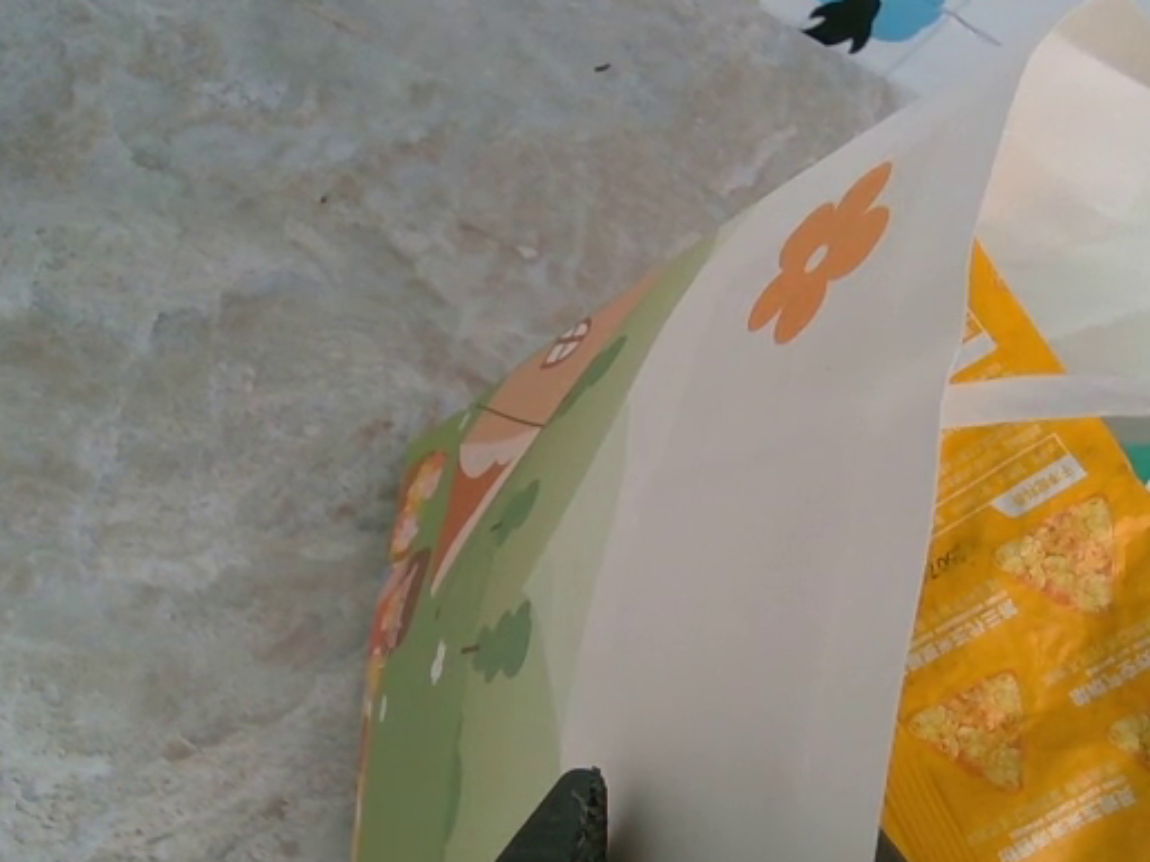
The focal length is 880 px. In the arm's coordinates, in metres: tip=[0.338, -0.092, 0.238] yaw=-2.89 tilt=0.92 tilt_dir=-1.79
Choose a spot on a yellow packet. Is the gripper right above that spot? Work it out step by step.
Yellow packet: pixel (1108, 802)
Where the gripper would land: (340, 798)
Gap right in the image ≈ 0.090 m
Gap up in the image ≈ 0.000 m
Image right, in the arm's axes = (cos(yaw), sin(yaw)) = (cos(-2.89), sin(-2.89)) = (-0.969, -0.249)
Image up, in the arm's axes = (-sin(yaw), cos(yaw)) = (0.249, -0.969)
Move = gap right × image right + gap up × image up = 0.090 × (-0.969, -0.249) + 0.000 × (0.249, -0.969) = (-0.087, -0.022) m
Target = tip + move = (0.338, -0.092) + (-0.087, -0.022) = (0.251, -0.114) m
Length of the move = √((-0.087)² + (-0.022)²) = 0.090 m
Lined up (within 0.02 m)? 0.090 ≥ 0.02, so no
